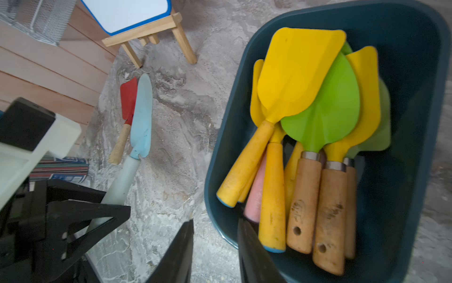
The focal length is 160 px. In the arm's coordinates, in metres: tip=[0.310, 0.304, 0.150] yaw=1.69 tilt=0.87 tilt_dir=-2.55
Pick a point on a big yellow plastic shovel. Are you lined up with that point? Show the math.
Big yellow plastic shovel: pixel (303, 51)
Going straight down, the gripper lands at: (258, 211)
Gap right in the picture ≈ 0.066 m
Gap up in the picture ≈ 0.154 m
Picture right, in the arm's axes = (cos(yaw), sin(yaw)) = (cos(1.69), sin(1.69)) = (-0.119, 0.993)
Picture up, in the arm's axes = (-sin(yaw), cos(yaw)) = (-0.993, -0.119)
Move = gap right × picture right + gap up × picture up = 0.066 × (-0.119, 0.993) + 0.154 × (-0.993, -0.119) = (-0.161, 0.047) m
New position = tip + move = (0.310, 0.304) + (-0.161, 0.047) = (0.149, 0.351) m
Length of the move = √((-0.161)² + 0.047²) = 0.168 m
Lined up (within 0.02 m)? 0.168 ≥ 0.02, so no
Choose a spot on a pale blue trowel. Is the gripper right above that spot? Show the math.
Pale blue trowel: pixel (115, 197)
Going straight down, the gripper lands at: (258, 211)
Gap right in the picture ≈ -0.152 m
Gap up in the picture ≈ 0.012 m
Picture right, in the arm's axes = (cos(yaw), sin(yaw)) = (cos(1.69), sin(1.69)) = (-0.119, 0.993)
Picture up, in the arm's axes = (-sin(yaw), cos(yaw)) = (-0.993, -0.119)
Move = gap right × picture right + gap up × picture up = -0.152 × (-0.119, 0.993) + 0.012 × (-0.993, -0.119) = (0.006, -0.152) m
New position = tip + move = (0.310, 0.304) + (0.006, -0.152) = (0.316, 0.152) m
Length of the move = √(0.006² + (-0.152)²) = 0.152 m
Lined up (within 0.02 m)? 0.152 ≥ 0.02, so no
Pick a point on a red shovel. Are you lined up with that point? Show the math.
Red shovel: pixel (129, 87)
Going straight down, the gripper lands at: (258, 211)
Gap right in the picture ≈ -0.305 m
Gap up in the picture ≈ 0.244 m
Picture right, in the arm's axes = (cos(yaw), sin(yaw)) = (cos(1.69), sin(1.69)) = (-0.119, 0.993)
Picture up, in the arm's axes = (-sin(yaw), cos(yaw)) = (-0.993, -0.119)
Move = gap right × picture right + gap up × picture up = -0.305 × (-0.119, 0.993) + 0.244 × (-0.993, -0.119) = (-0.206, -0.332) m
New position = tip + move = (0.310, 0.304) + (-0.206, -0.332) = (0.104, -0.028) m
Length of the move = √((-0.206)² + (-0.332)²) = 0.391 m
Lined up (within 0.02 m)? 0.391 ≥ 0.02, so no
